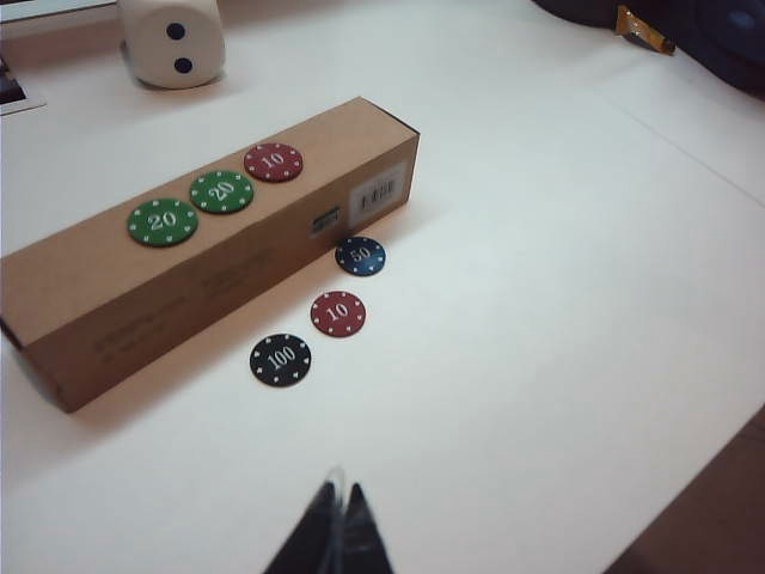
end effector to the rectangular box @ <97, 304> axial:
17.6 cm
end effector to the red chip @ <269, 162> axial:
29.4 cm
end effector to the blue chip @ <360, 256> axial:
30.7 cm
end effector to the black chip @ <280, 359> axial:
21.8 cm
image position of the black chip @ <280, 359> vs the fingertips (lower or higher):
higher
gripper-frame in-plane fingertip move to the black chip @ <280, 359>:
left 6.5 cm; down 12.9 cm
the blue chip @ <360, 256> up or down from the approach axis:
down
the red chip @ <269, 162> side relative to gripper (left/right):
left
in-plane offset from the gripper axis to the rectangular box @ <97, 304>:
left 14.5 cm; down 6.4 cm
